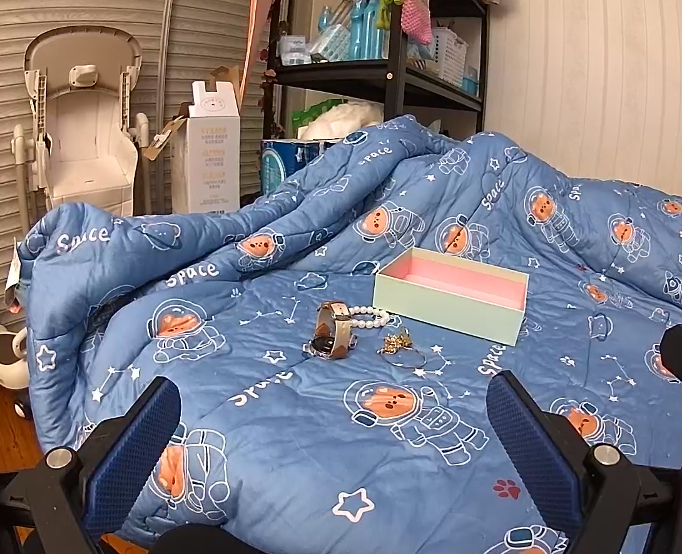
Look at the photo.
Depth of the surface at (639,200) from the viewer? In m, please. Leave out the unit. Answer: 0.653
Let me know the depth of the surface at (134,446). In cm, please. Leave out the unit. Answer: 7.8
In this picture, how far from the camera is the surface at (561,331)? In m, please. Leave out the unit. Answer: 0.479
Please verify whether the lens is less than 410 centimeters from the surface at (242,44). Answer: yep
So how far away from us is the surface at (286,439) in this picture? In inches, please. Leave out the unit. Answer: 10.7
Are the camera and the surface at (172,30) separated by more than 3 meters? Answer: nope
